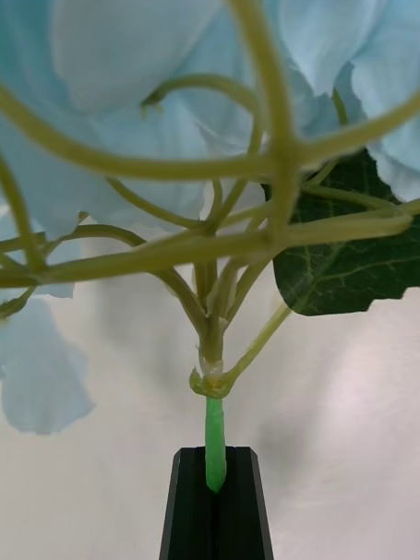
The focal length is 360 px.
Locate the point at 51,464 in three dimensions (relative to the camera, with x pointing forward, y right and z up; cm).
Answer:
(15.3, -6.8, -7.9)

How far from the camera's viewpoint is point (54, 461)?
15.3 centimetres

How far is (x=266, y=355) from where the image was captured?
0.404 ft

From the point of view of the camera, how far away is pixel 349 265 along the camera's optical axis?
0.10 metres

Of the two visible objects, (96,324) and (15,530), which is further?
(15,530)

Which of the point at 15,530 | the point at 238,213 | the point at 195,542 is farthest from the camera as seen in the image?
the point at 15,530

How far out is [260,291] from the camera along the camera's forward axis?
0.11 m

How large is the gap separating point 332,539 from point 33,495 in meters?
0.13

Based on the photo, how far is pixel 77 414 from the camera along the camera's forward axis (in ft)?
0.47

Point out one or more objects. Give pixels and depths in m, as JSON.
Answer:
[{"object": "dark green leaf", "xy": [356, 263], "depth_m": 0.100}]

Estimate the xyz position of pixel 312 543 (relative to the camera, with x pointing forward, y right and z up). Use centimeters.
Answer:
(14.0, 4.0, -10.3)

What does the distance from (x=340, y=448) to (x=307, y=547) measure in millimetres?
48

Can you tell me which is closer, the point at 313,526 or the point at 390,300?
the point at 390,300

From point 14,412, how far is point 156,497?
0.07m

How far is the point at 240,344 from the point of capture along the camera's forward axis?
0.406 feet

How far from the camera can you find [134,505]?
0.496 feet

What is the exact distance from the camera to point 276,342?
0.398 feet

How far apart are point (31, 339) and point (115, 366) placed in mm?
32
